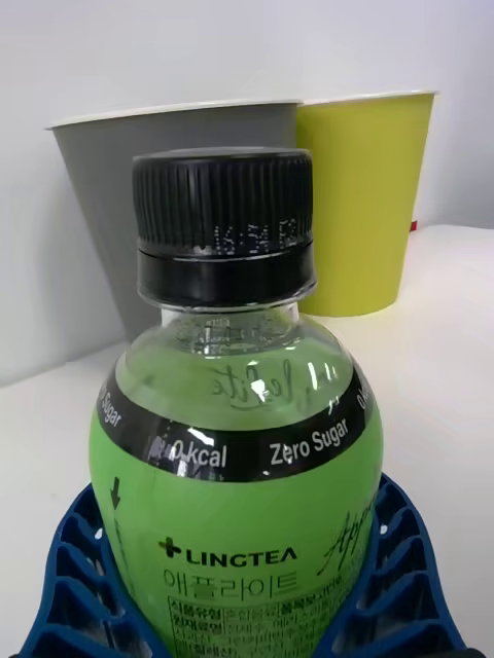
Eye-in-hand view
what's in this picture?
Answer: a blue gripper is around a green lingtea bottle with a black cap, with a gray and a yellow-green cup-shaped container behind it.
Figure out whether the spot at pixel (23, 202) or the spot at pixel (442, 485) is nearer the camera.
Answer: The spot at pixel (442, 485).
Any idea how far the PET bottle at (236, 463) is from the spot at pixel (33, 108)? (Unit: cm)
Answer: 39.8 cm.
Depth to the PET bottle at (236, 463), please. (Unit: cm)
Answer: 7.5 cm.
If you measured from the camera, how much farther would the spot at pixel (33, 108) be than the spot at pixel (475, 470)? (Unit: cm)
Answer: 9.4 cm.
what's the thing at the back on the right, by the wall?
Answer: a yellow-green cup-shaped container
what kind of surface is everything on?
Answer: it's a plain white surface next to a white wall.
